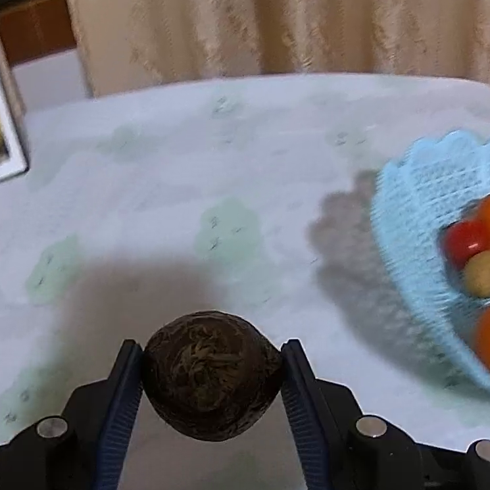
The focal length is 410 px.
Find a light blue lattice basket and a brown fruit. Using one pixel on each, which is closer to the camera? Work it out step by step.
Light blue lattice basket: at (437, 182), depth ~ 22.9 cm
Brown fruit: at (210, 369), depth ~ 10.5 cm
Compare the depths: 10.5 < 22.9
Answer: brown fruit
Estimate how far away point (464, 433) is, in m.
0.14
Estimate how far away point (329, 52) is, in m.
0.66
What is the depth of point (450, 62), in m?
0.63
